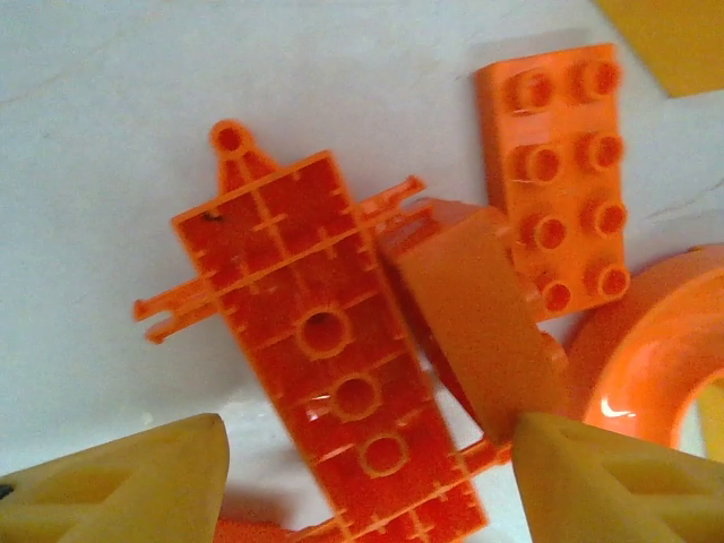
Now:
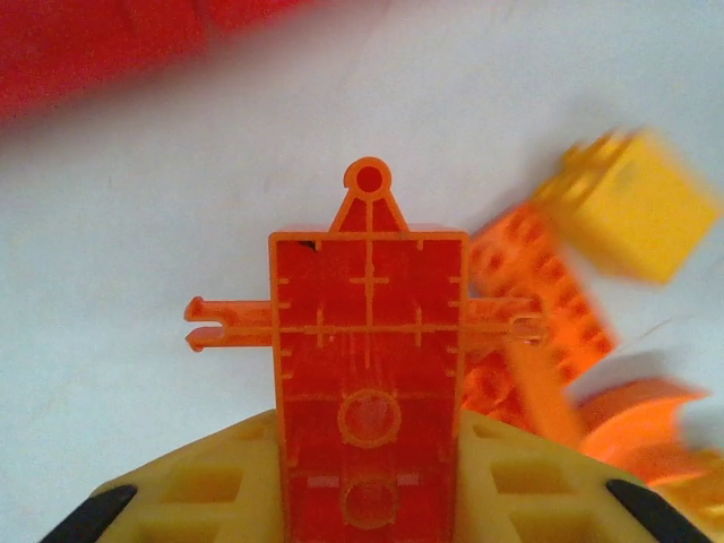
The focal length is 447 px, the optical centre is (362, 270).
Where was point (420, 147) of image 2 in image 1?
out of view
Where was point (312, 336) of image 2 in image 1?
moved
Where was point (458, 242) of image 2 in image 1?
moved
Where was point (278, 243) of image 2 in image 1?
moved
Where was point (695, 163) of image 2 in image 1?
out of view
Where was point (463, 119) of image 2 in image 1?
out of view
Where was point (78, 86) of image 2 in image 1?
out of view
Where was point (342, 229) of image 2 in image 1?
moved
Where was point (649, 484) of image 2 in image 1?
[716, 374]
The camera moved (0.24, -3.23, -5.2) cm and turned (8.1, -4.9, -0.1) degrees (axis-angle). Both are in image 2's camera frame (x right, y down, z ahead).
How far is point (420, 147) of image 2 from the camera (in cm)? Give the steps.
Same point in image 1: out of view, so can't triangulate
Estimated depth ≈ 15.5 cm
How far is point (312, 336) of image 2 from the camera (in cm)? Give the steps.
Same point in image 1: it moved, so can't triangulate
Estimated depth ≈ 7.2 cm
